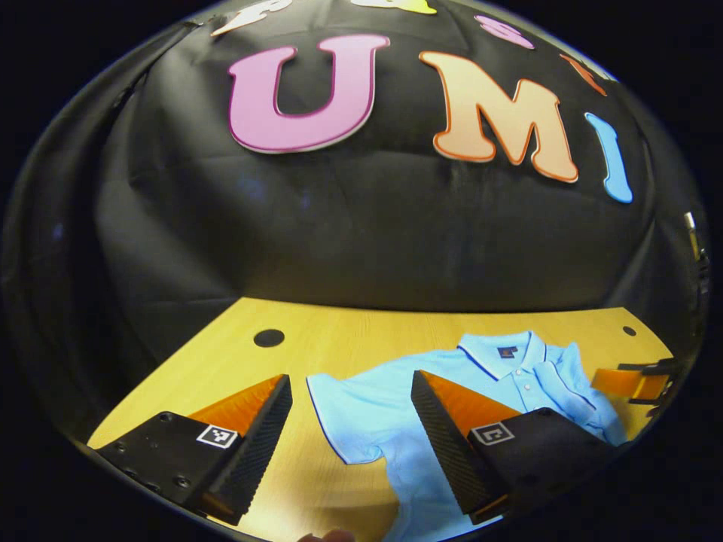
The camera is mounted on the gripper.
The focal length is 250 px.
Q1. Please compare the spot at (483, 339) and the spot at (388, 280) and say which is nearer to the camera. Tell me briefly.
A1. I'd say the spot at (483, 339).

Q2. The spot at (437, 324) — depth (centimetres)? Tell me briefly.
A2. I'd say 40.1cm.

Q3. Less than 60cm from the camera: is that where the spot at (530, 151) is?
A3. yes

Q4. Depth to the spot at (346, 269), please. Measure in centimetres. Tell me briefly.
A4. 41.4cm or so.

Q5. How far does the spot at (296, 181) lie from the point of view of this shot (centimetres)? Tell me briefly.
A5. 34.8cm, roughly.

Q6. From where this photo was taken, how far away is the spot at (517, 147) (centimetres)? Tell me briefly.
A6. I'd estimate 29.8cm.

Q7. how far is the spot at (388, 280) from the spot at (530, 151) in real life
Measure in centimetres. Tell me briefly.
A7. approx 38.4cm

Q8. What's the distance between the spot at (296, 181) and the spot at (346, 269) (centimetres)? Tell me briefly.
A8. ~18.9cm

